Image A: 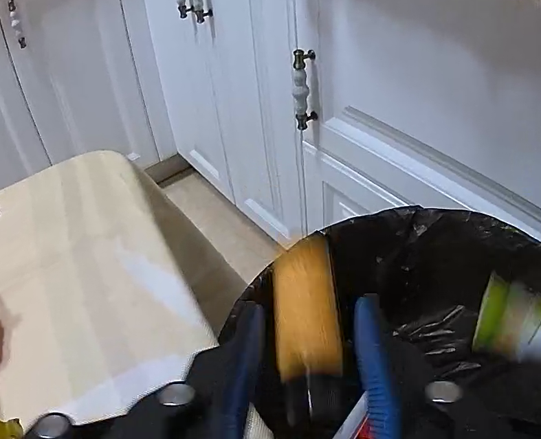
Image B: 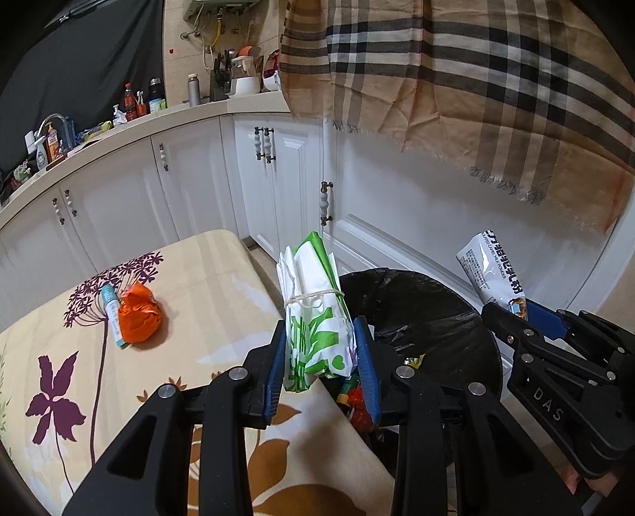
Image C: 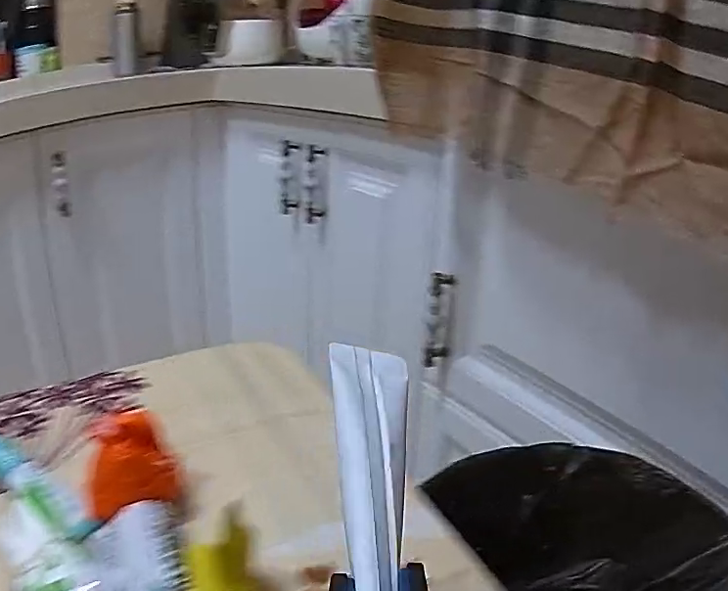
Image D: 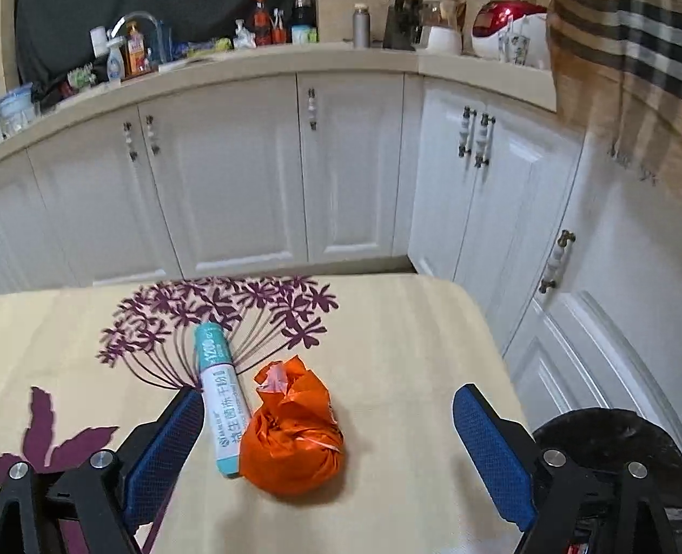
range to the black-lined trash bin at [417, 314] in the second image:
346 mm
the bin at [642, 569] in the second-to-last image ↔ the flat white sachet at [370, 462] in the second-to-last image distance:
347 mm
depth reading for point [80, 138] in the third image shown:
941 mm
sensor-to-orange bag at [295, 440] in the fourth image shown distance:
113 mm
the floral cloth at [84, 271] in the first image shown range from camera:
197 mm
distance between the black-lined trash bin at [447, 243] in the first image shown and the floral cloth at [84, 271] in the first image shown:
255 mm
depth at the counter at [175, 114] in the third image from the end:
654 mm
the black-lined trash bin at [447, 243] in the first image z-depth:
306 mm
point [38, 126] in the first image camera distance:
916 mm
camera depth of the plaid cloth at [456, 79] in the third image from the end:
196 mm
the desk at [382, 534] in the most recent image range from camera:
107 mm
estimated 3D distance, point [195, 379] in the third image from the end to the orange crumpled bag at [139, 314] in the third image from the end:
71 mm
